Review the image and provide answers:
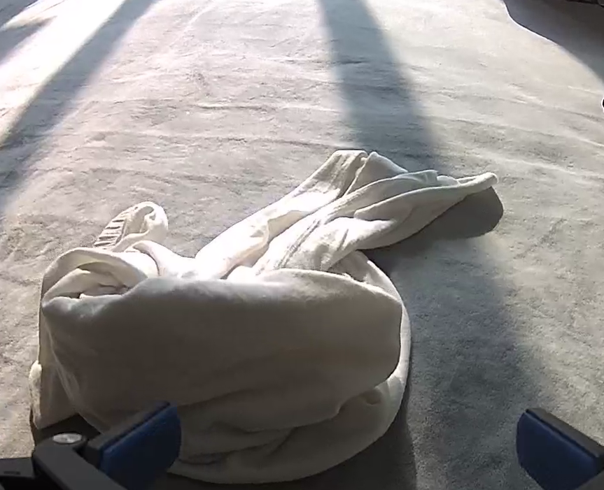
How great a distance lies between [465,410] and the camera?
220mm

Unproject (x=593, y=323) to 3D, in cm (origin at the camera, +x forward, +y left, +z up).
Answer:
(25.5, -16.2, -4.2)

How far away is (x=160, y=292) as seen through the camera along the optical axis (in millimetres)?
192

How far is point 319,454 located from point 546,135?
0.346 meters

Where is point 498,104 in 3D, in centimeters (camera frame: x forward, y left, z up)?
(45.2, -18.1, 13.5)

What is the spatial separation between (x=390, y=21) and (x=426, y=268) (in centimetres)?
46.7

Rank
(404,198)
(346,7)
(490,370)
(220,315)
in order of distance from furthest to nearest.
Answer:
(346,7)
(404,198)
(490,370)
(220,315)

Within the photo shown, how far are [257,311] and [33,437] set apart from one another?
0.135 meters

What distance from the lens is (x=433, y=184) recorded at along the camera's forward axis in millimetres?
343

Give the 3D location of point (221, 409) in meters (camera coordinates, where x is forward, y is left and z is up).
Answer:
(0.199, 0.033, -0.065)

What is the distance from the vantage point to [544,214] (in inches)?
12.95

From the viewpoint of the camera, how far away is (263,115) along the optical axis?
44.2 cm

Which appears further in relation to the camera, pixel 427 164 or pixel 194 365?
pixel 427 164

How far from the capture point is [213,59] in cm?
54.5

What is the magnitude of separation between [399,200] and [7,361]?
251 mm

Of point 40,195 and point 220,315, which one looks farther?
point 40,195

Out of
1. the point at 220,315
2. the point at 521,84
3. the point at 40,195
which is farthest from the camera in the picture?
the point at 521,84

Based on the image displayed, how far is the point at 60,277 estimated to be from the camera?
22.9cm

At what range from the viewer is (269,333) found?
19.4 centimetres

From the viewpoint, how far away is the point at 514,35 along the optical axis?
2.013 ft

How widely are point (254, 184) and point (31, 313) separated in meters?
0.173

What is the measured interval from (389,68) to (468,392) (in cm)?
38.0

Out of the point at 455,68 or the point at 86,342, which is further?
the point at 455,68
